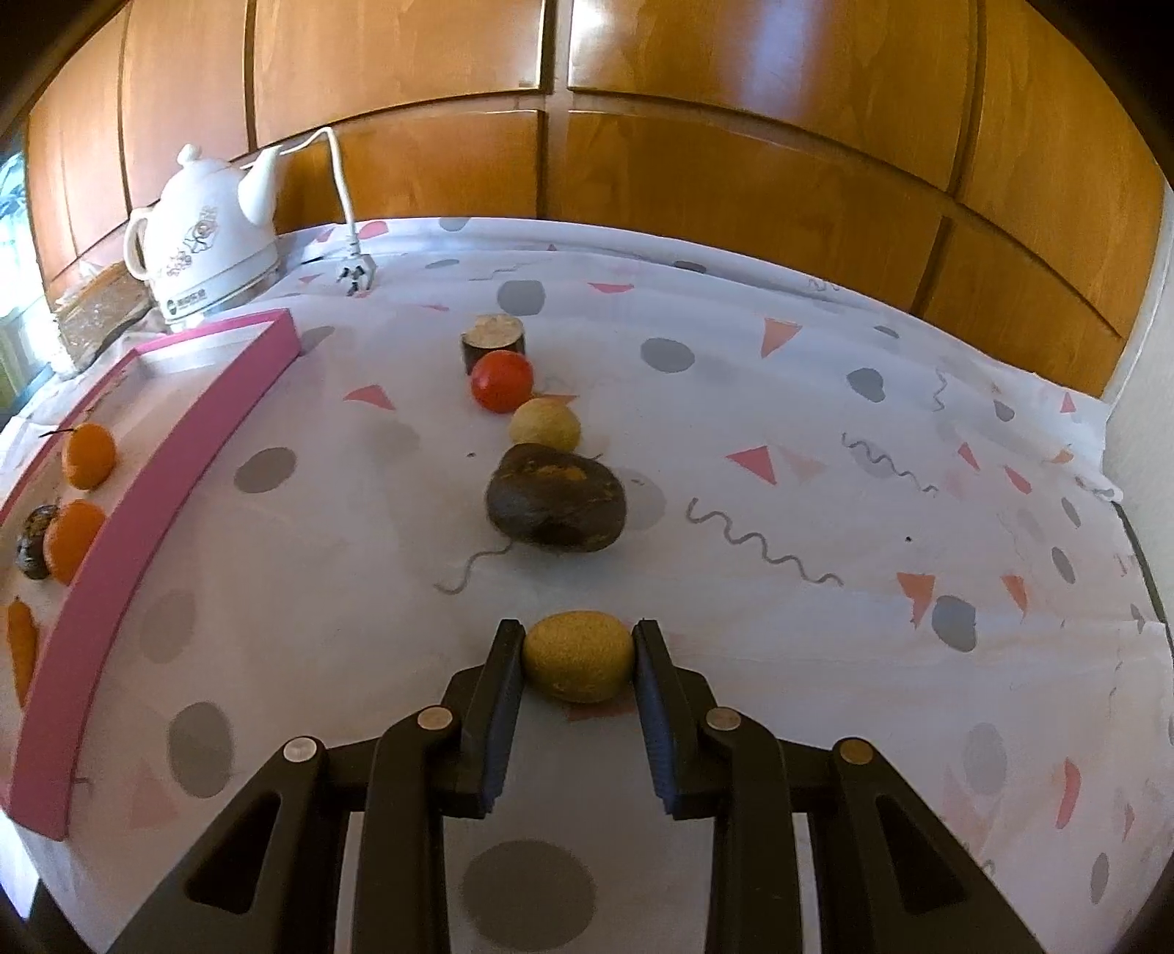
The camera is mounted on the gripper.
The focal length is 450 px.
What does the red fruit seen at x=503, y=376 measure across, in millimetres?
Approximately 28 mm.
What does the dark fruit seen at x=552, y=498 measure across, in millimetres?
Approximately 44 mm.
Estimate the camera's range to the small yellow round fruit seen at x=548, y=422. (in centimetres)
Depth: 17.2 cm.
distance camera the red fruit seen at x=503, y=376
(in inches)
I'd estimate 7.6 in.
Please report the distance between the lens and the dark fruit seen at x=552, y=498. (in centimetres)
13.6 cm.
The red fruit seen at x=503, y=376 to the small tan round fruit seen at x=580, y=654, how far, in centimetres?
I get 13.3 cm.
